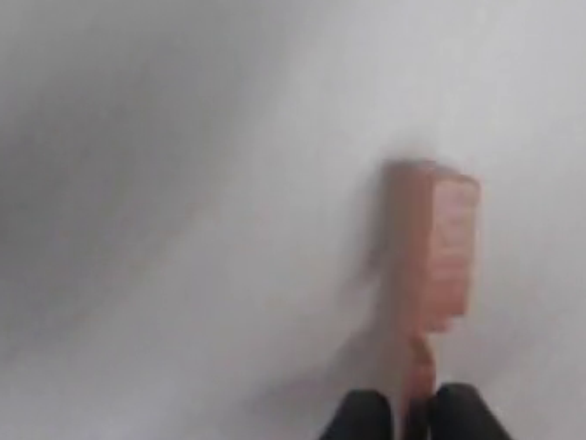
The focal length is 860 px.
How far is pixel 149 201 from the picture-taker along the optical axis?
0.432ft

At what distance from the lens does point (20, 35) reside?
12.6 cm

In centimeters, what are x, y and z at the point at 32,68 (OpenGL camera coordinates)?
(-3.6, 2.1, -12.7)

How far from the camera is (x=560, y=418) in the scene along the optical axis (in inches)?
5.61

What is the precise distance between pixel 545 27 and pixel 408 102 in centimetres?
2.4

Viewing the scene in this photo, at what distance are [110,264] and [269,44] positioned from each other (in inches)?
1.60

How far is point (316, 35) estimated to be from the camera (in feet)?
0.424

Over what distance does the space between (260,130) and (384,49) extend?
22 millimetres

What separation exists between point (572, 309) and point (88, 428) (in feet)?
0.263

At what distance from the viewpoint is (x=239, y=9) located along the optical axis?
0.128 m

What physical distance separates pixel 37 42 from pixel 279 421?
6.8 centimetres

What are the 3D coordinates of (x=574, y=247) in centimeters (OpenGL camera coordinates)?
(4.6, -0.4, -13.8)

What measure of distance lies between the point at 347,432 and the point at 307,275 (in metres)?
0.039

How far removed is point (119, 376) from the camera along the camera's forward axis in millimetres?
136

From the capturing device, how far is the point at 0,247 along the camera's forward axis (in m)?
0.131

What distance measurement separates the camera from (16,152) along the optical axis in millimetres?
129

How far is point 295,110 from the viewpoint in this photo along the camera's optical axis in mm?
131

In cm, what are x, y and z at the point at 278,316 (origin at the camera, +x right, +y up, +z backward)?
(-0.2, -1.5, -13.6)
